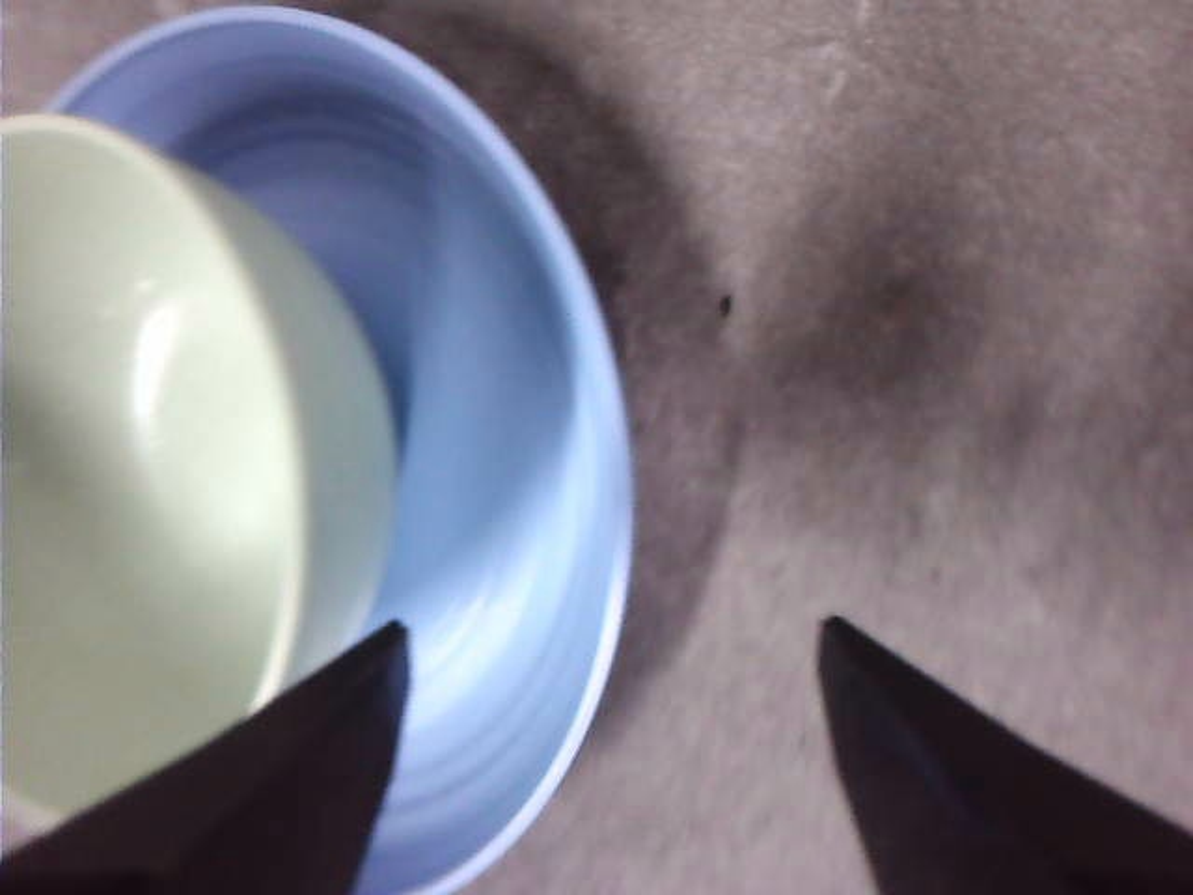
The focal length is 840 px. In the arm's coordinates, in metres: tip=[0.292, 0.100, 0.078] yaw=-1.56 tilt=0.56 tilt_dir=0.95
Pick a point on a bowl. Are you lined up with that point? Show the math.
Bowl: at (151, 468)
Where the gripper would land: (733, 581)
Error right in the picture ~ -0.154 m
Error up in the picture ~ 0.017 m
Picture right, in the arm's axes = (cos(yaw), sin(yaw)) = (cos(-1.56), sin(-1.56)) = (0.011, -1.000)
Picture up, in the arm's axes = (-sin(yaw), cos(yaw)) = (1.000, 0.011)
Move = error right * picture right + error up * picture up = -0.154 * (0.011, -1.000) + 0.017 * (1.000, 0.011) = (0.015, 0.154) m
Target = tip + move = (0.292, 0.100) + (0.015, 0.154) = (0.307, 0.254) m
Distance to move = sqrt(0.015**2 + 0.154**2) = 0.155 m
Lined up (within 0.02 m)? 0.155 >= 0.02, so no
